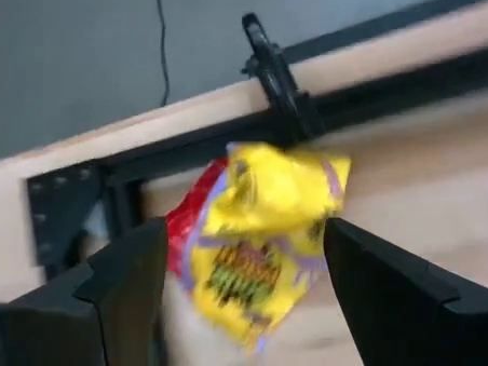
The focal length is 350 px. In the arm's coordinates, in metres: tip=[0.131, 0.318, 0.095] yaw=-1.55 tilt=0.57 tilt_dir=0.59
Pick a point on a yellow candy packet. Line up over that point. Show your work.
Yellow candy packet: pixel (255, 262)
Spot straight below the gripper: (282, 229)
Gap right in the picture ≈ -0.017 m
Gap up in the picture ≈ -0.019 m
Picture right, in the arm's axes = (cos(yaw), sin(yaw)) = (cos(-1.55), sin(-1.55)) = (0.021, -1.000)
Picture up, in the arm's axes = (-sin(yaw), cos(yaw)) = (1.000, 0.021)
Move = gap right · picture right + gap up · picture up = -0.017 · (0.021, -1.000) + (-0.019) · (1.000, 0.021) = (-0.019, 0.017) m
New position = tip + move = (0.131, 0.318) + (-0.019, 0.017) = (0.112, 0.335) m
Length of the move = √((-0.019)² + 0.017²) = 0.025 m
Lined up before moving (within 0.02 m)? 0.025 ≥ 0.02, so no
